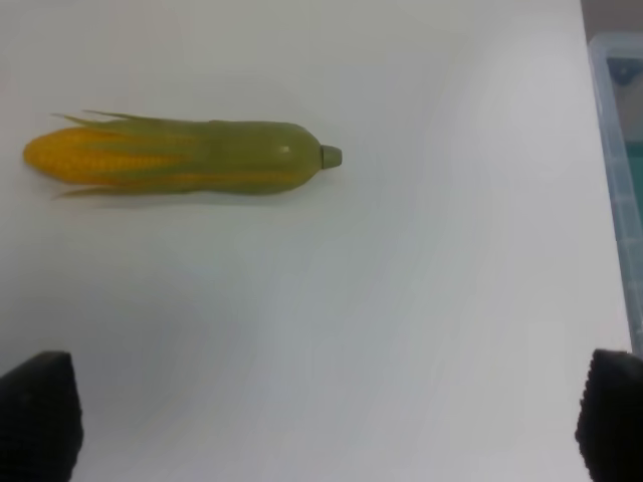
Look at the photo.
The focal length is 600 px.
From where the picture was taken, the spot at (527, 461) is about 368 mm away.
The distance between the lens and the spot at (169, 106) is 439 mm.
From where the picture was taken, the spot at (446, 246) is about 416 mm away.
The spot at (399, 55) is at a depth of 471 mm.
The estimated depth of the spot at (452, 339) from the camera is 392 mm.
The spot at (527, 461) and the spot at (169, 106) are 335 mm apart.
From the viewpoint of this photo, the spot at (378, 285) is 403 mm away.
